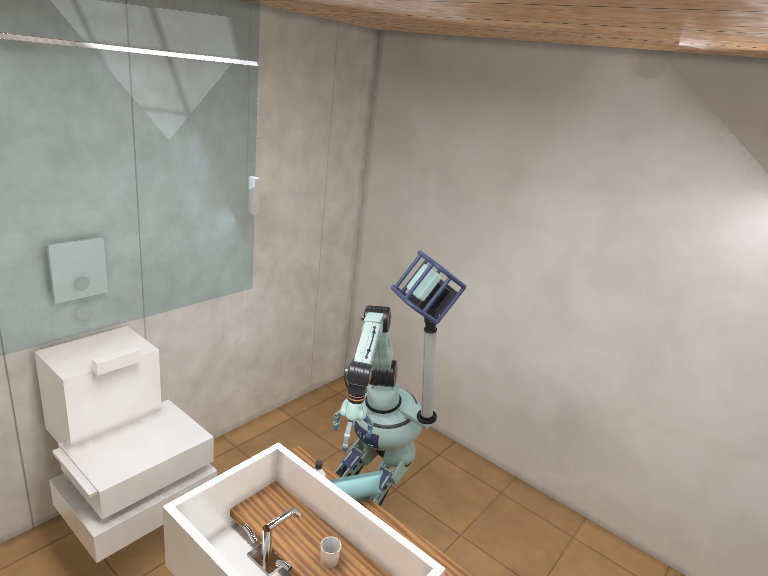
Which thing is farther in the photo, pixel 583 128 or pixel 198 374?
pixel 198 374

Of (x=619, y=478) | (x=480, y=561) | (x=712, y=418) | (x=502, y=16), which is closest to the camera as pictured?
(x=502, y=16)

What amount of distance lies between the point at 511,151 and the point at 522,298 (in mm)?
814

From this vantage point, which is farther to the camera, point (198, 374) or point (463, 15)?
point (198, 374)

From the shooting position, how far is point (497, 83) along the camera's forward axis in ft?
9.301

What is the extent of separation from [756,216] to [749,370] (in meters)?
0.686

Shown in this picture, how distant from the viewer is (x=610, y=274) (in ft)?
8.783

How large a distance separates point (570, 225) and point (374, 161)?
136.0cm

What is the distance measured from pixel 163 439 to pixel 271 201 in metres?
1.389

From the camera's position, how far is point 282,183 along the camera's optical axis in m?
3.057

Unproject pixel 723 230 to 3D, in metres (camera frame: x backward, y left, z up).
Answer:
(-2.325, -1.480, 0.251)

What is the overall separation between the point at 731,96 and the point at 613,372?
4.527 feet

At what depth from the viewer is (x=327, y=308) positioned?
3741mm

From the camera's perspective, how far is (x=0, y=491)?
7.858 ft

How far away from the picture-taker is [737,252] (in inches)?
90.93

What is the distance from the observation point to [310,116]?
305.2cm

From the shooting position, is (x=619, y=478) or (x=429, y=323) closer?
(x=429, y=323)

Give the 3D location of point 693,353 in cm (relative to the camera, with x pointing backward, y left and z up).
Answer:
(-251.1, -145.7, -30.8)

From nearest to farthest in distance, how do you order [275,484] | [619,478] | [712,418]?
[275,484] < [712,418] < [619,478]

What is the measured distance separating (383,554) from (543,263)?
5.806ft

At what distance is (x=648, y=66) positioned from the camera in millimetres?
2370

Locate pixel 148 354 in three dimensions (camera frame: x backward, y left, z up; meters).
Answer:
(-2.376, 1.049, -0.296)

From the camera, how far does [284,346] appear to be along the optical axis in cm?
352.8
